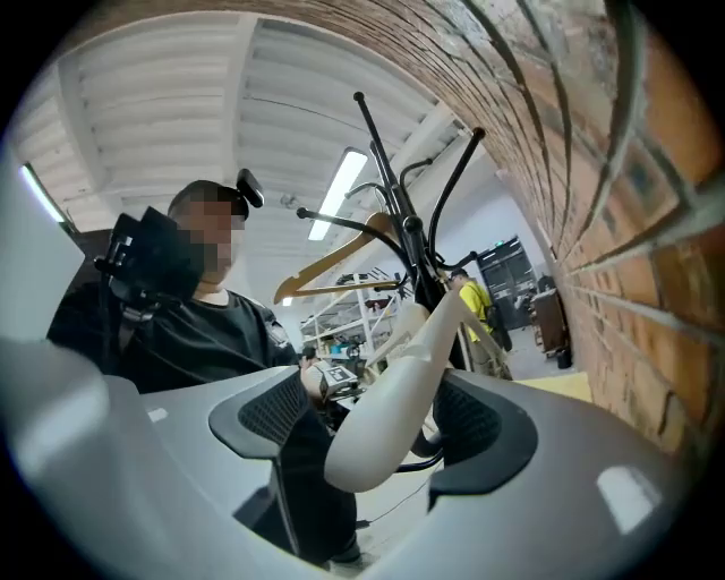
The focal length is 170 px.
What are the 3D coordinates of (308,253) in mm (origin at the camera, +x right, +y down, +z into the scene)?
(-1070, -600, 3109)

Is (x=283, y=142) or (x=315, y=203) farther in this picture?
(x=315, y=203)

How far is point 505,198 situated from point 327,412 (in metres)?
6.01

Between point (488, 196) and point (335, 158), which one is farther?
point (488, 196)

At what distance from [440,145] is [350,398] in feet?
7.40

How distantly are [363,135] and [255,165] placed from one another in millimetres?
1079

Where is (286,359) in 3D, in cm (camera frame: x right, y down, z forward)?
(-19.6, 18.5, 38.2)

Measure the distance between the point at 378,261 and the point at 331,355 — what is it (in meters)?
1.81

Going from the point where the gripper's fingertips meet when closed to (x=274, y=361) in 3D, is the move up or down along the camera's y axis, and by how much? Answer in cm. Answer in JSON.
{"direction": "down", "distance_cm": 12.9}

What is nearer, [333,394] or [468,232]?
[333,394]

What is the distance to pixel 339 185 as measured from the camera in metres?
1.31

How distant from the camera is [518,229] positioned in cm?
373.5

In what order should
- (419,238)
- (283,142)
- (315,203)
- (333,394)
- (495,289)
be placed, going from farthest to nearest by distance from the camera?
(495,289) → (315,203) → (283,142) → (333,394) → (419,238)

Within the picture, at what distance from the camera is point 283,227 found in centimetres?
227.3

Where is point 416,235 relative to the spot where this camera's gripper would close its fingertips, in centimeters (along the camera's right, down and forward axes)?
(6.5, -11.0, 8.0)

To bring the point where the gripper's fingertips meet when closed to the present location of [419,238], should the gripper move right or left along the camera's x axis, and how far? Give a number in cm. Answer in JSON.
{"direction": "right", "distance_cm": 7.0}

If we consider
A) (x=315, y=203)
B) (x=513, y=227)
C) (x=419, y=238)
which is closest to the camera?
(x=419, y=238)

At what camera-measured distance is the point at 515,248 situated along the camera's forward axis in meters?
4.04

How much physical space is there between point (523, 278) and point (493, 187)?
9.210 feet

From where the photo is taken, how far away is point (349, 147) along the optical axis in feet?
3.44

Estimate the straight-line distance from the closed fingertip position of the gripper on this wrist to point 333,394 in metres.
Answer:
0.37

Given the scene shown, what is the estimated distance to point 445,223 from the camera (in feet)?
16.21

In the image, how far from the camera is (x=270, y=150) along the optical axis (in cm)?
120.8

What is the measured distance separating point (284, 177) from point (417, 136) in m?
1.40

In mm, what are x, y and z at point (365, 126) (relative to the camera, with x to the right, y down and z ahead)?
(-1, -1439, 1222)

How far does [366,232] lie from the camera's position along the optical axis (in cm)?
30.6

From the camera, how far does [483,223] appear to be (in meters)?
4.43
